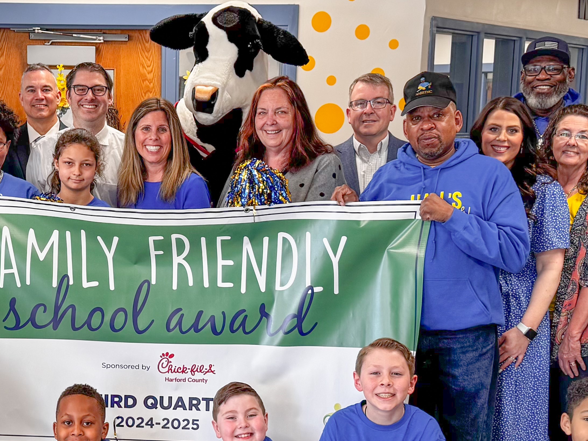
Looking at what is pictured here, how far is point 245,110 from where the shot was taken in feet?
14.3

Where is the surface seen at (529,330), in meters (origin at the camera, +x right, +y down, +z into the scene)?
(0.76, 0.37, 3.34)

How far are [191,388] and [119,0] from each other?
3448 mm

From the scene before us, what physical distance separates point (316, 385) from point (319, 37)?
3381mm

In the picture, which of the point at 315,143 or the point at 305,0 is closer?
the point at 315,143

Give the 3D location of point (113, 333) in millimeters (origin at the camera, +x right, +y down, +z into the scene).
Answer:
(-600, 377, 3158)

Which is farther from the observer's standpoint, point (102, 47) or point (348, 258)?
point (102, 47)

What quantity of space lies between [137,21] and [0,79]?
95 cm

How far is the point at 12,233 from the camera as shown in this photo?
315cm

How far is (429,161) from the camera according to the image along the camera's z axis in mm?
3274

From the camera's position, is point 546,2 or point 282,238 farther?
point 546,2

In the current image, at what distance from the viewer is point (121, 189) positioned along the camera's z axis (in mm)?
3397

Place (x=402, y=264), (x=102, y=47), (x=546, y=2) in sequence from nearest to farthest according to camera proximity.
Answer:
(x=402, y=264), (x=102, y=47), (x=546, y=2)

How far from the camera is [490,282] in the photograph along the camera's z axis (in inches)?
126

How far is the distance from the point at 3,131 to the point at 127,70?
2797 millimetres

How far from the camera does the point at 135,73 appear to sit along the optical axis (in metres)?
6.12

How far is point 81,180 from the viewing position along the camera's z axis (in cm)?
326

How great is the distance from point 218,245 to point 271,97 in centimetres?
53

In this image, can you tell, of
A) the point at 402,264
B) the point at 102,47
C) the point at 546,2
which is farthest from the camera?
the point at 546,2

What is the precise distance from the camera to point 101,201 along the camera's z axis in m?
3.52

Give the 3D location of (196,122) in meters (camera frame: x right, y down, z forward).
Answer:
(-0.44, -0.44, 4.35)

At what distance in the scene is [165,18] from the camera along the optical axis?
5.44m

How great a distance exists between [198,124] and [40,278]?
1418mm
